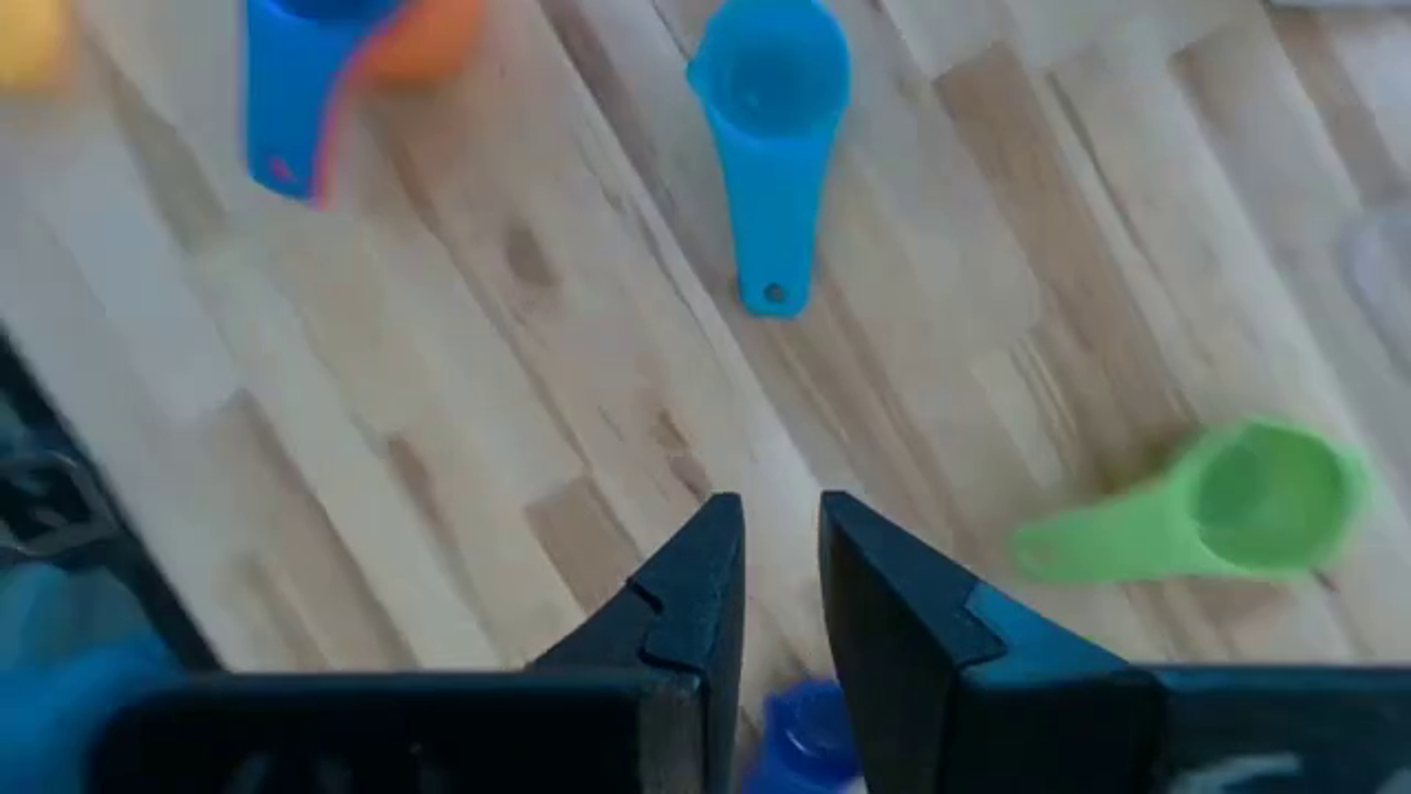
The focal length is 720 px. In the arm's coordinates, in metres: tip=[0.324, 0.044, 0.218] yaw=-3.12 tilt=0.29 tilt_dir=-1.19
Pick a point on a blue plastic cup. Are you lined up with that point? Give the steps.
Blue plastic cup: pixel (772, 73)
Where the gripper would land: (794, 398)
Error right in the picture ~ -0.010 m
Error up in the picture ~ 0.140 m
Picture right, in the arm's axes = (cos(yaw), sin(yaw)) = (cos(-3.12), sin(-3.12)) = (-1.000, -0.022)
Picture up, in the arm's axes = (-sin(yaw), cos(yaw)) = (0.022, -1.000)
Move = error right * picture right + error up * picture up = -0.010 * (-1.000, -0.022) + 0.140 * (0.022, -1.000) = (0.013, -0.140) m
Goal = tip + move = (0.324, 0.044) + (0.013, -0.140) = (0.337, -0.096) m
Length of the move = sqrt(0.013**2 + (-0.140)**2) = 0.141 m
Lined up (within 0.02 m)? 0.141 >= 0.02, so no
